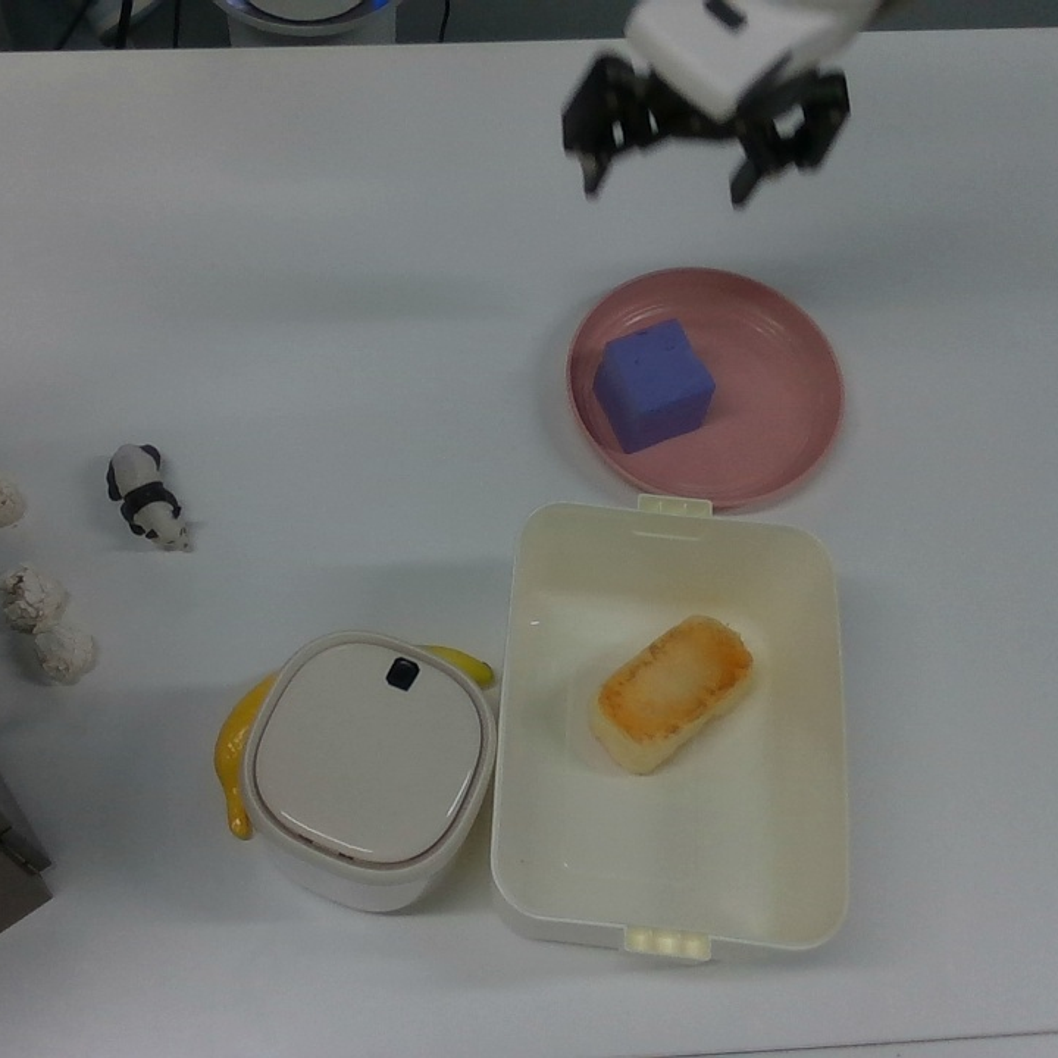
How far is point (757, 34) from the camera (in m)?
0.585
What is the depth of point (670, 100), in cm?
70.0
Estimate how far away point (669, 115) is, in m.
0.712
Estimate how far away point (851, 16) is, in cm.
59.7
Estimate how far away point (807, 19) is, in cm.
58.5
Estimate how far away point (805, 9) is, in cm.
58.4
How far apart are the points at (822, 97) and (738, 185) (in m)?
0.091
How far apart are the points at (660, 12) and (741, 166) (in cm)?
21.6
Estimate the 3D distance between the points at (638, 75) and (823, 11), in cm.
12.7
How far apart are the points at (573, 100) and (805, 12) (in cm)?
16.9
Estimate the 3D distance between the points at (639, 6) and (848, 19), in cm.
9.7
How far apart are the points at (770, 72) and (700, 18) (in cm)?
4.4
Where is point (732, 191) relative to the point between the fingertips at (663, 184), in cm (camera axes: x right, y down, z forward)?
4.3, 0.4, 0.3
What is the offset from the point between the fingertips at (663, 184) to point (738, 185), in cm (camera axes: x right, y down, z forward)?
4.5, 0.2, -0.3
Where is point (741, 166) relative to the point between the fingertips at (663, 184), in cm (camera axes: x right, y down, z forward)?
4.5, -0.8, -0.9
